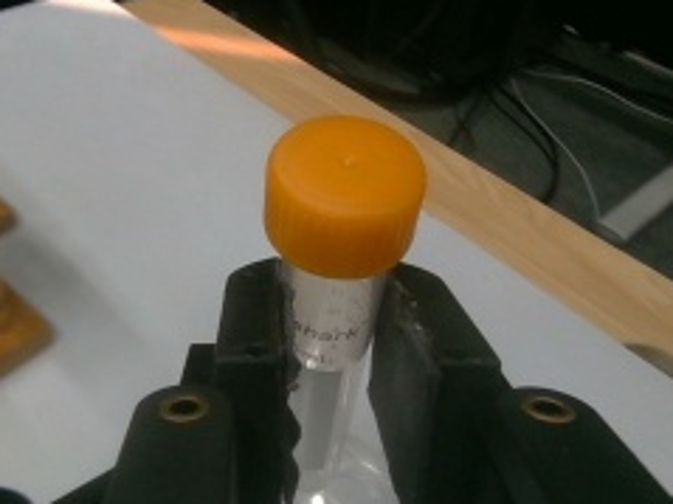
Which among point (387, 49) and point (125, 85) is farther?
point (387, 49)

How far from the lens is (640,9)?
1933 mm

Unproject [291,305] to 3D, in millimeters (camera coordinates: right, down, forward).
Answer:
(-6, 7, 84)

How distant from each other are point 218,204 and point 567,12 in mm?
1816

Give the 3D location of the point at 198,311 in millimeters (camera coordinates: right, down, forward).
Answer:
(-72, 31, 311)

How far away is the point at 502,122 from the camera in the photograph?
1702 millimetres

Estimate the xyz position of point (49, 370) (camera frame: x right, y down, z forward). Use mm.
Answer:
(-135, 56, 273)

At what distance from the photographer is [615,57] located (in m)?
2.013

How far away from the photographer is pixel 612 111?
1.802 metres

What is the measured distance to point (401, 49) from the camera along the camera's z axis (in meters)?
1.551

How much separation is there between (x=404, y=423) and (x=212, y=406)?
0.029 metres

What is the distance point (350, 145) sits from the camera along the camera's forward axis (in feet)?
0.224

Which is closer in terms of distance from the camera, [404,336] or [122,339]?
[404,336]

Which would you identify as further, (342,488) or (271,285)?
(342,488)

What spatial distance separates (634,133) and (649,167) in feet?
0.490

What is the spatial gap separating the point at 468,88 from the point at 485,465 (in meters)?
1.747

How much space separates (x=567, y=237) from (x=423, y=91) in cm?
131.5

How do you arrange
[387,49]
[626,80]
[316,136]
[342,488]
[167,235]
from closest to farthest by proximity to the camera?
[316,136] → [342,488] → [167,235] → [387,49] → [626,80]

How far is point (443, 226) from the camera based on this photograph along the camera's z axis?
0.387 metres

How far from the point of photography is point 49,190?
36.0 cm

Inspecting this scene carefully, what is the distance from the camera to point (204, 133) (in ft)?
1.383

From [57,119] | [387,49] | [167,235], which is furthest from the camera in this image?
[387,49]

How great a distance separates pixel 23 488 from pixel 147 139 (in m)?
0.246
